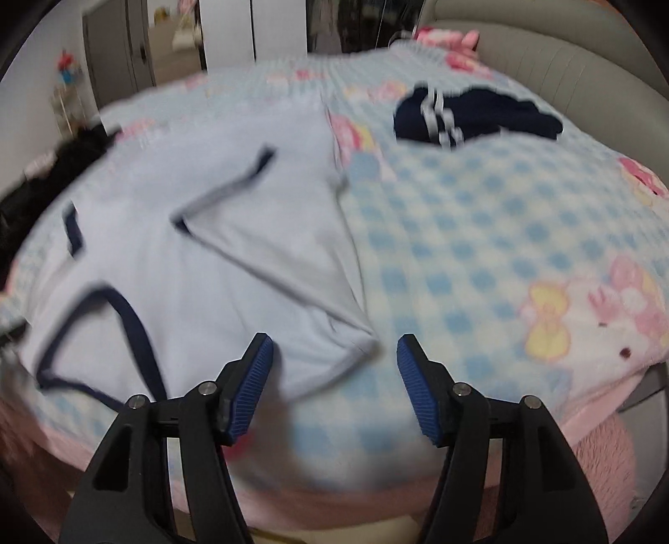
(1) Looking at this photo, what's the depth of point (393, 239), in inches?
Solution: 6.6
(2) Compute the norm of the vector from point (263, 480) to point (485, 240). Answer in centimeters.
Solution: 19.4
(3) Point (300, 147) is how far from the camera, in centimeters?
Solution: 24.0
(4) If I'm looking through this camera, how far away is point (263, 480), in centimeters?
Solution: 8.3
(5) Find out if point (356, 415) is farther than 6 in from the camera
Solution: no
